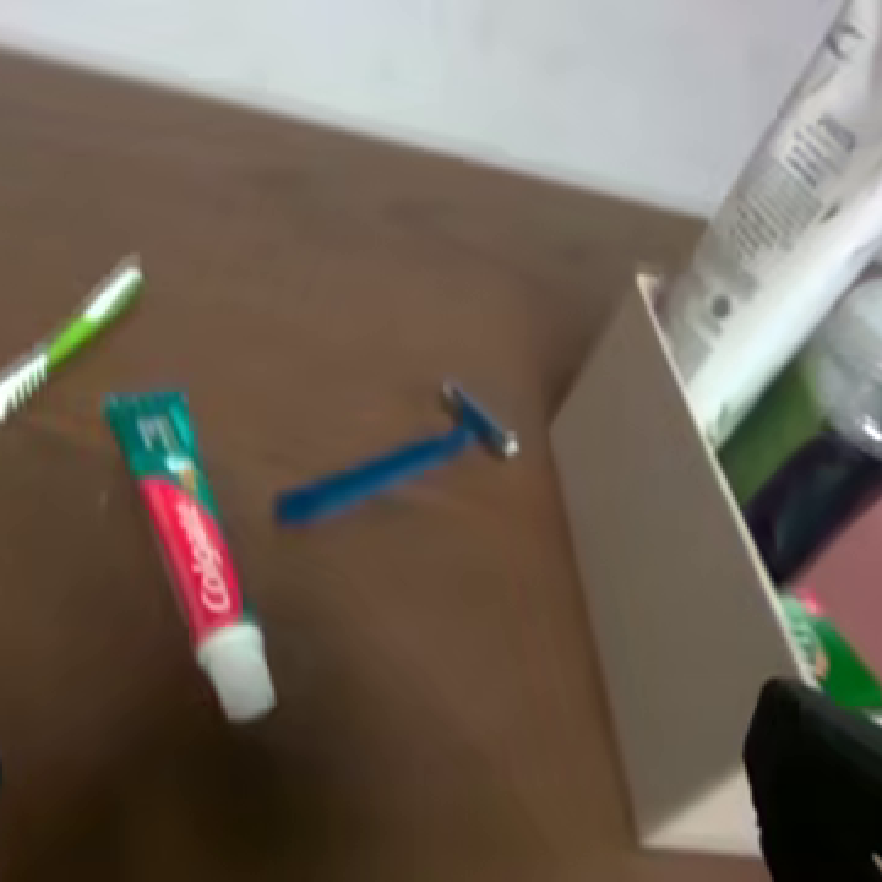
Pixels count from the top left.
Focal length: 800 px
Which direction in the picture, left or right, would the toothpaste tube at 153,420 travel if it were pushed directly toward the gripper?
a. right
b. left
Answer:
a
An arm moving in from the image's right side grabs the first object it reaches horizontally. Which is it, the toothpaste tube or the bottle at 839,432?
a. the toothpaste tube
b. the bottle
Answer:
b
